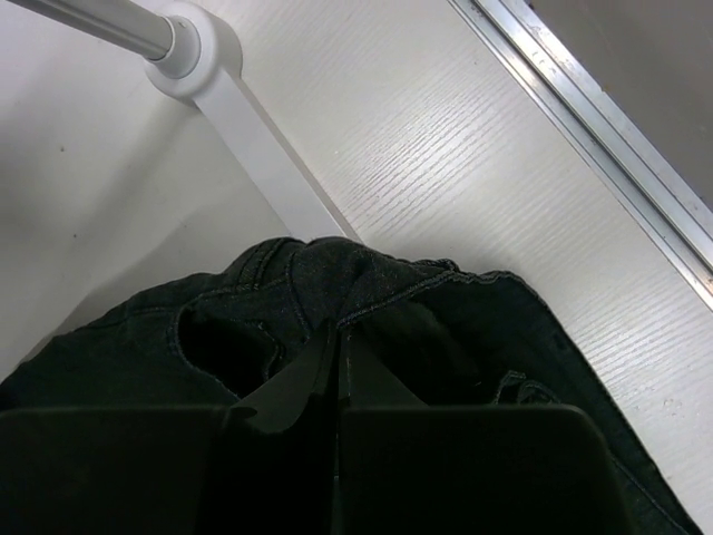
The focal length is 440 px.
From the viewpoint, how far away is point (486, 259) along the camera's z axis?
0.869 feet

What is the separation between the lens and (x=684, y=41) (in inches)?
8.74

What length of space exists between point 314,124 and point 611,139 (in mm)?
174

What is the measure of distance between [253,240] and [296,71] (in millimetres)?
112

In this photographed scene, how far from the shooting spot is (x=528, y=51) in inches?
9.83

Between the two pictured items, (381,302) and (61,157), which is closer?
(381,302)

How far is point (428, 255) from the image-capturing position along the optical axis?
0.27 metres

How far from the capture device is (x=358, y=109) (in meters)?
0.27

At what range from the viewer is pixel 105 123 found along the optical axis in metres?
0.31

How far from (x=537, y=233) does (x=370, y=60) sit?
14.4cm

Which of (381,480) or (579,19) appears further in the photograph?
(579,19)

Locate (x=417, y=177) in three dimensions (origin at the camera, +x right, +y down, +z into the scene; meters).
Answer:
(0.036, -0.057, 0.269)

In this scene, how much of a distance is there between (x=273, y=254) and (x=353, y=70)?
14.9 cm

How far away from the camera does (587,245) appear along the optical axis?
0.25m

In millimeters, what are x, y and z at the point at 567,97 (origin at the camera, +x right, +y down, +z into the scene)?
(119, -98, 248)

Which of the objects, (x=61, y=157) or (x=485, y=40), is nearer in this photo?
(x=485, y=40)

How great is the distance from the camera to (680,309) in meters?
0.24

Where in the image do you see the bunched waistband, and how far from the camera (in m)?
(368, 289), 0.151 m
